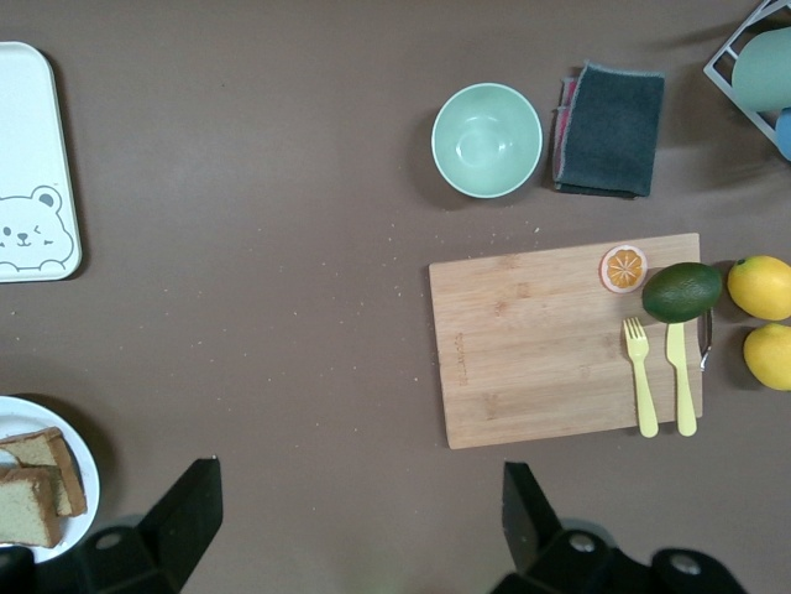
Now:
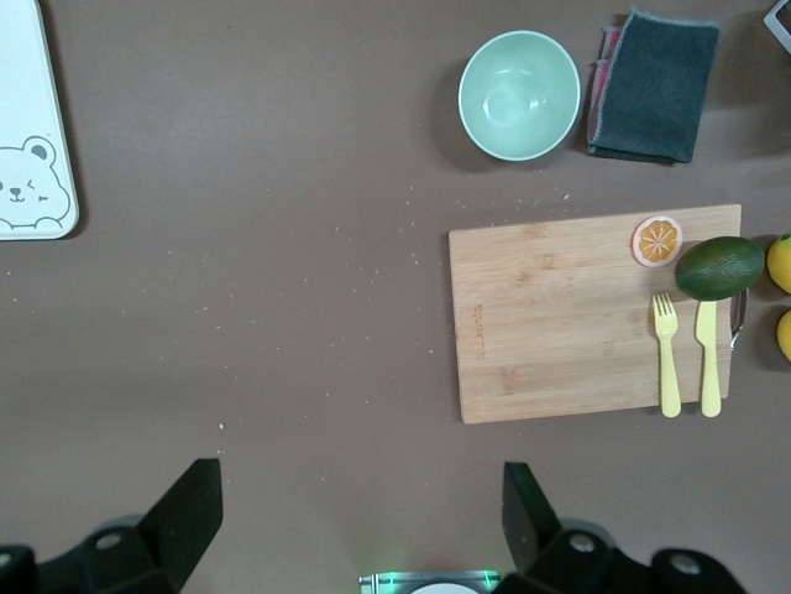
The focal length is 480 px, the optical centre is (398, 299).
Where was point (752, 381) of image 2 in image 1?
[724, 400]
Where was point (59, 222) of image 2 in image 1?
[63, 264]
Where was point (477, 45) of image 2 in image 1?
[447, 95]
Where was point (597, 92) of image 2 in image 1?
[559, 134]
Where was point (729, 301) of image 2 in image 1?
[695, 323]
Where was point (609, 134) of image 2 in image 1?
[572, 172]
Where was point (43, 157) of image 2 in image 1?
[50, 205]
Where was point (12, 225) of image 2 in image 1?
[18, 268]
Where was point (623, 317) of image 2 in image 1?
[597, 341]
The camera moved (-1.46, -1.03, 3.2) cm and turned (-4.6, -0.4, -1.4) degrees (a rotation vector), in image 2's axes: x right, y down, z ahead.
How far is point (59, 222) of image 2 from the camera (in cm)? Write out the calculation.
In image 1: (63, 264)
Lens distortion: small
Corrected for the turn = (63, 264) rotated by (4.6, 0.4, 1.4) degrees = (66, 217)
Shift in x = 66 − 59 = 7 px, too small to triangulate
Depth by eye ≈ 54.2 cm
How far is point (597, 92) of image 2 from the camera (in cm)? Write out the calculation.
In image 1: (559, 134)
Lens distortion: small
Corrected for the turn = (559, 134) rotated by (4.6, 0.4, 1.4) degrees = (572, 93)
Shift in x = 572 − 597 = -25 px
Pixels from centre = 572 − 398 = 174 px
Depth = (focal length × move right − pixels from centre × move ahead) / shift = (480 × (-1.46) − 174 × 3.2) / (-25) = (-700.8 − 556.8) / (-25) = -1257.6 / (-25) = 50.3 cm
